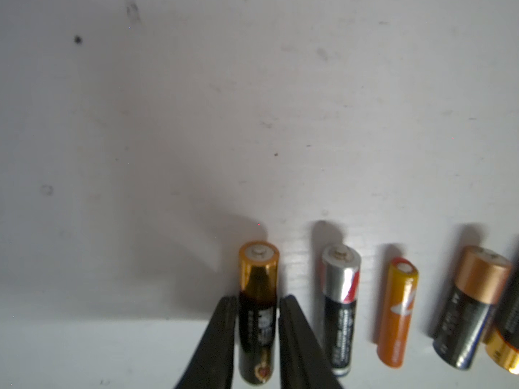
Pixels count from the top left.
What's the silver battery at (340, 260)'s width?
The real width of the silver battery at (340, 260) is roughly 1.3 centimeters.
What distance is the black-and-copper battery at (259, 255) from the camera at?
From the viewpoint of this photo, the black-and-copper battery at (259, 255) is 8.2 centimeters away.
Checking: how far is the silver battery at (340, 260) from my camera right now?
The photo places the silver battery at (340, 260) at a depth of 8.6 centimeters.
